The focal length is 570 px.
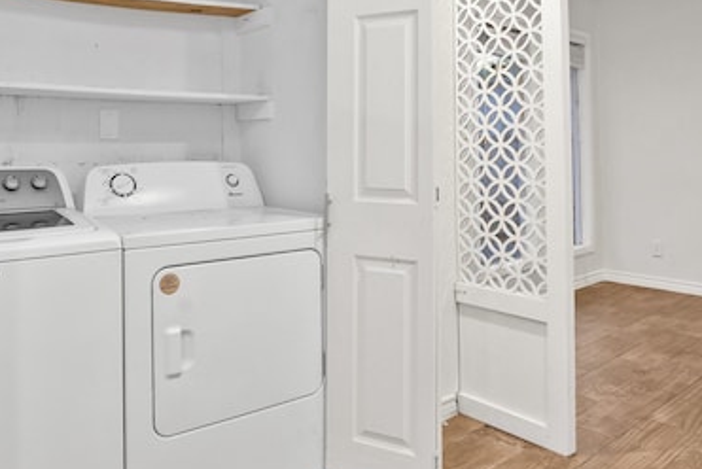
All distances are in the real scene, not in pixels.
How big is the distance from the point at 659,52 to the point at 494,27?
10.2ft

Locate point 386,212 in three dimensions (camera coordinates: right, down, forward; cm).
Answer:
(12, -8, 199)

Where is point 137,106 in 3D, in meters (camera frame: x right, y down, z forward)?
(-0.96, -0.58, 2.53)

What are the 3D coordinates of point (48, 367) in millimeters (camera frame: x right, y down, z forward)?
(-824, 355, 1601)

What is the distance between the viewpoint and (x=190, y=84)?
266 cm

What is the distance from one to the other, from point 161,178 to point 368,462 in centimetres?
136

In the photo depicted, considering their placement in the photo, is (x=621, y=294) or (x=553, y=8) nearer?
(x=553, y=8)

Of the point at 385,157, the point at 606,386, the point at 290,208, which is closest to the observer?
the point at 385,157

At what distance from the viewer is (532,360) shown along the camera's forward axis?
2494mm

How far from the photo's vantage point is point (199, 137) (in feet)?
8.91

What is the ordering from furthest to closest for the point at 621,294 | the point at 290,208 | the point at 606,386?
the point at 621,294 > the point at 606,386 > the point at 290,208

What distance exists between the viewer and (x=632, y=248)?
5.20 metres

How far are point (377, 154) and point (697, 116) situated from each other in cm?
388

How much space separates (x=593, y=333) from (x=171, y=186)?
115 inches

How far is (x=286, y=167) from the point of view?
2496mm

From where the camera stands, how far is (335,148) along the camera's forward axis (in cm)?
206

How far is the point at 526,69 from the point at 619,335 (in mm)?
2254

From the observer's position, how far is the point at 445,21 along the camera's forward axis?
8.43 ft

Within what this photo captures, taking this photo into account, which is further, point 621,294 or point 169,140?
point 621,294

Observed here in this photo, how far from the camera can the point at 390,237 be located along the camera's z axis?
6.55 feet

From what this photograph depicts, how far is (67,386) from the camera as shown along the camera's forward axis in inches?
64.6

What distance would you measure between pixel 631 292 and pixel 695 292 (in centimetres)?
49
